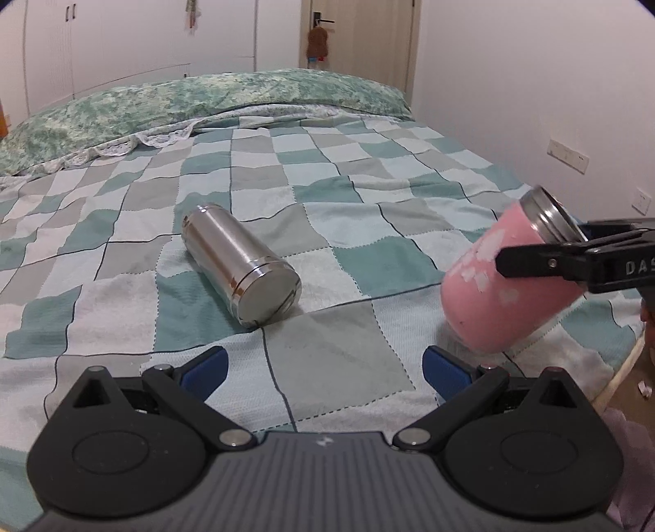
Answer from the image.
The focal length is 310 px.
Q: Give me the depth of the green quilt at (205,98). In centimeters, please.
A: approximately 75.9 centimeters
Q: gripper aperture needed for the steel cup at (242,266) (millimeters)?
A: approximately 58 millimeters
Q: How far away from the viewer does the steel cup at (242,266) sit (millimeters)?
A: approximately 238 millimeters
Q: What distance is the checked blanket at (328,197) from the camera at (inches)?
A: approximately 17.6 inches
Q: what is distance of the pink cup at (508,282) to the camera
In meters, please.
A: approximately 0.158 meters
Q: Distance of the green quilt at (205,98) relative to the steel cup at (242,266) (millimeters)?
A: approximately 793 millimeters
